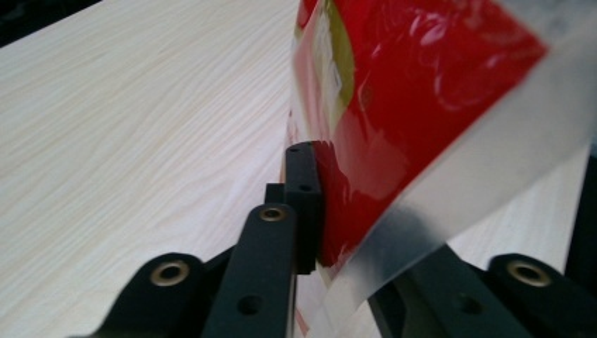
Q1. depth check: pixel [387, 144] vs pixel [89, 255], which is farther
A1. Pixel [89, 255].

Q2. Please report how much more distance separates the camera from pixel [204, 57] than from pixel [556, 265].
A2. 14.2 cm.

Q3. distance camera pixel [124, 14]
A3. 41.0 cm.

